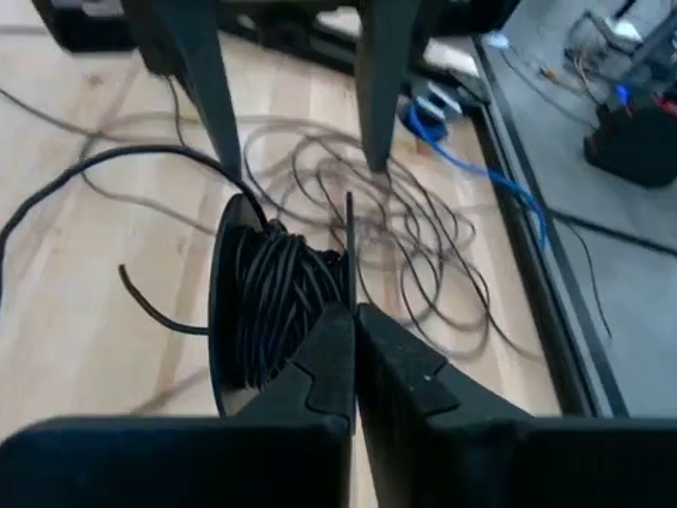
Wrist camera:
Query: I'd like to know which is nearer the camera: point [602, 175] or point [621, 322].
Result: Point [621, 322], by the look of it.
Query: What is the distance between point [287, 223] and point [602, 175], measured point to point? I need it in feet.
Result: About 8.3 feet.
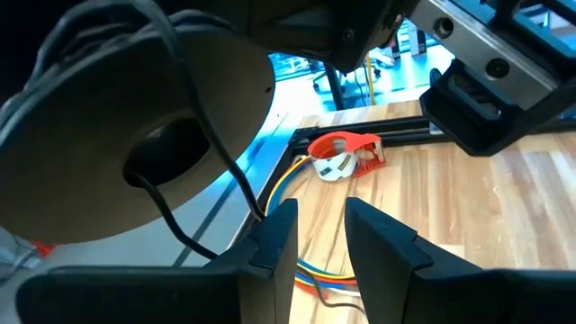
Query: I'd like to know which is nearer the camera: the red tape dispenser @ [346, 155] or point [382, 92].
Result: The red tape dispenser @ [346, 155], by the look of it.
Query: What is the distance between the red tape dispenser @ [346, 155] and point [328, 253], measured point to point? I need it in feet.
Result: About 0.6 feet.
